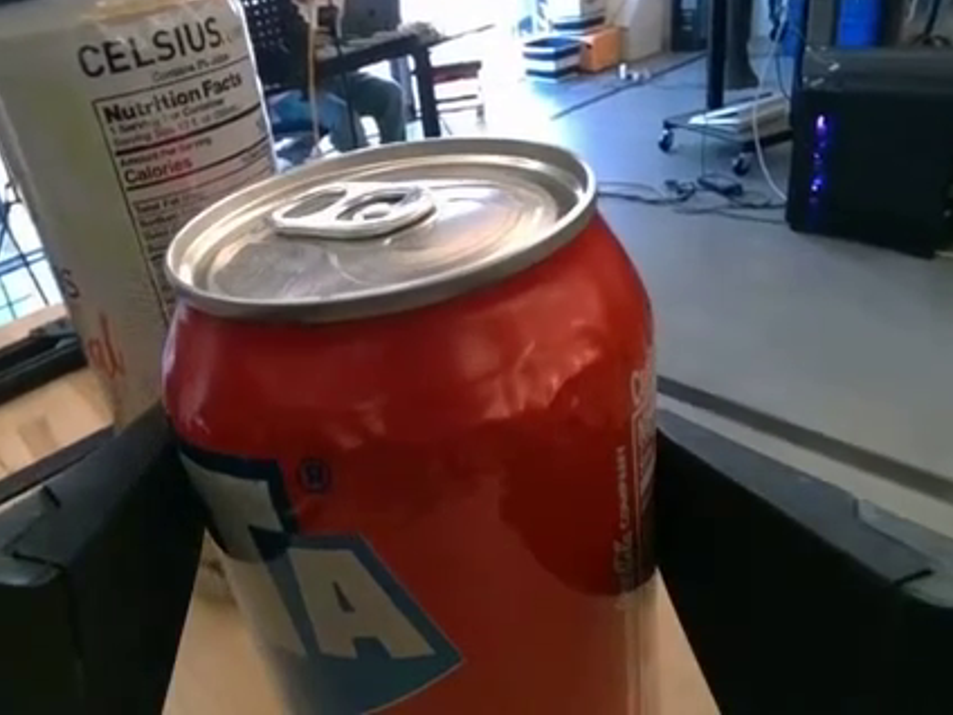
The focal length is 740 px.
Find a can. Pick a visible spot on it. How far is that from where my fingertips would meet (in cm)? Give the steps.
Where the fingertips would meet: pixel (441, 438), depth: about 10.9 cm
Can: pixel (412, 340), depth: about 7.4 cm
Ahead = object depth - fingertip depth = 7.4 - 10.9 = -3.5 cm
Right of the fingertips: about -0.6 cm
Down from the fingertips: about -1.6 cm
Straight-line distance = sqrt(ahead^2 + right^2 + down^2) = sqrt((-3.5)^2 + (-0.6)^2 + (-1.6)^2) = 3.9 cm
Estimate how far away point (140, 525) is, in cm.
7.6
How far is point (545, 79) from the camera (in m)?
5.17
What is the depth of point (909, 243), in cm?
239.3
